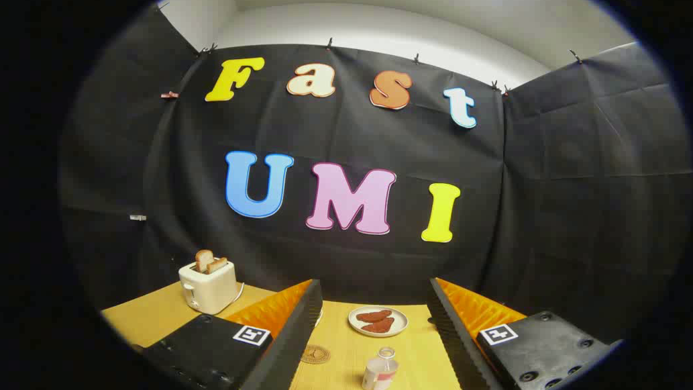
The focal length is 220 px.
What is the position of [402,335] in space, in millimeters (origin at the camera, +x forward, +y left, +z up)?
(529, -152, -498)

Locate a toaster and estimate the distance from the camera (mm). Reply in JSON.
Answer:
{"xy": [208, 286], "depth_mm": 482}

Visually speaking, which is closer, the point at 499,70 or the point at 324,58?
the point at 324,58

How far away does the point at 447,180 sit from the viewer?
0.908 meters

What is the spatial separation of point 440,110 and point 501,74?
0.847 m

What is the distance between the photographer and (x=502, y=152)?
3.105 ft

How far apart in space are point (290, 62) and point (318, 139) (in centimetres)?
54.8

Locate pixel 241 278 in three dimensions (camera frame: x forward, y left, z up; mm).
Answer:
(832, 477, -419)

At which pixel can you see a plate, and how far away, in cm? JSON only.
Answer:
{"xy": [378, 321], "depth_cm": 60.0}

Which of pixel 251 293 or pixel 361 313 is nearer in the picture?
pixel 361 313

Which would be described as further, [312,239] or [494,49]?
[494,49]

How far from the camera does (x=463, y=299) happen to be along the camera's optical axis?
99 mm

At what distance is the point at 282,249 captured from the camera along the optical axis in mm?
853

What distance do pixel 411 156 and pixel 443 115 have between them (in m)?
0.320

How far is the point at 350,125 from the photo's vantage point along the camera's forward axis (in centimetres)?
91.0

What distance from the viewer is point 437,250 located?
879mm

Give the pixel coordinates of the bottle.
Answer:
(380, 371)

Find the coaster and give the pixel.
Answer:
[315,354]

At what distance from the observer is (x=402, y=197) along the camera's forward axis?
35.12 inches

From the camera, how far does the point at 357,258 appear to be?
861 mm

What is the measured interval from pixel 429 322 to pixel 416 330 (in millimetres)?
81
